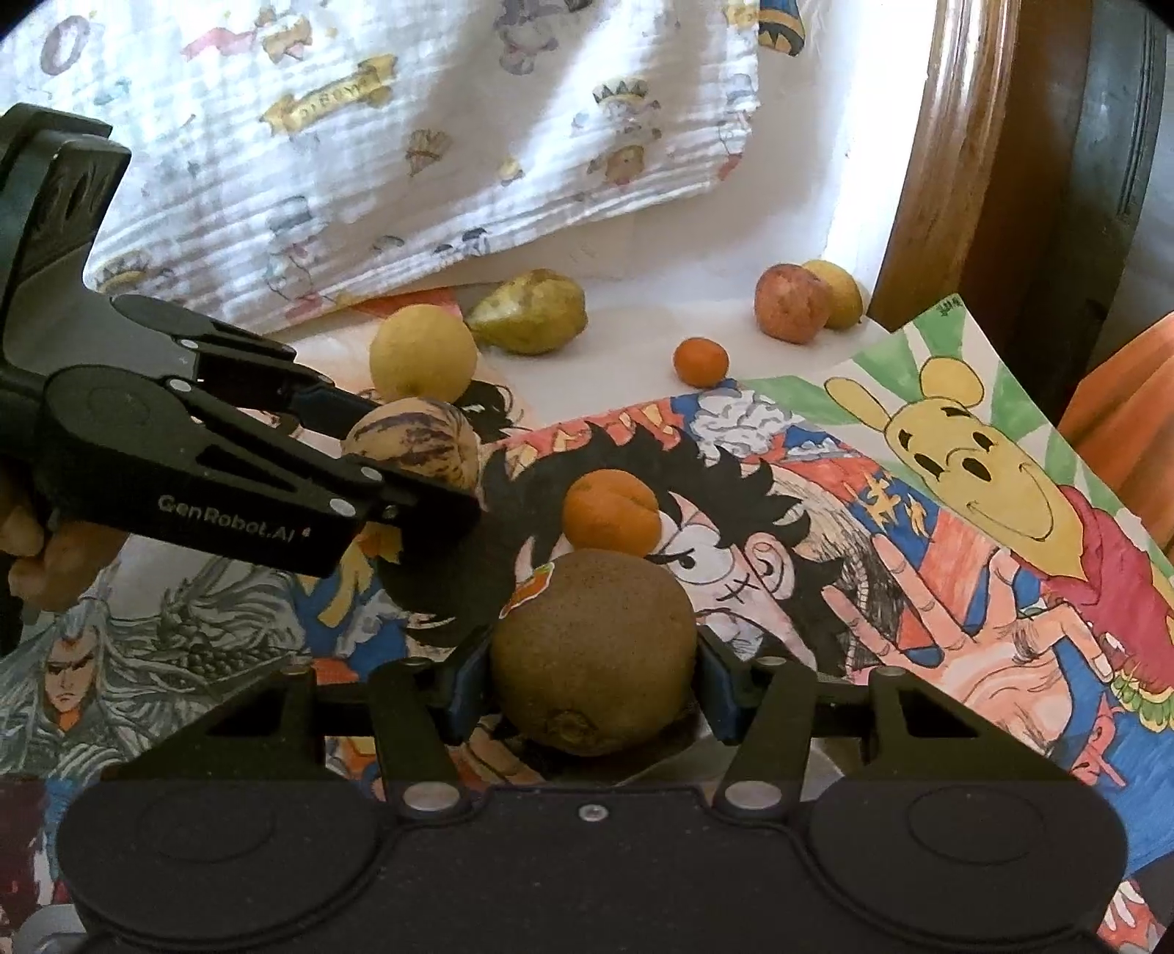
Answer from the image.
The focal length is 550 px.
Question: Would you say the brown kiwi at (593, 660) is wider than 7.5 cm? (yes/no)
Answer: No.

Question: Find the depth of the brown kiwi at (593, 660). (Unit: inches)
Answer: 4.4 in.

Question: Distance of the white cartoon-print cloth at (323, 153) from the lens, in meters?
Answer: 0.213 m.

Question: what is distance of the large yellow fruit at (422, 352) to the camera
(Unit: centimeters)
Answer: 24.4 cm.

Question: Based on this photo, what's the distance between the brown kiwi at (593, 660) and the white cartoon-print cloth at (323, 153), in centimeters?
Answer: 27.3 cm.

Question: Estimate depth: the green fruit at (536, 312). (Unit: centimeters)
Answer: 30.2 cm.

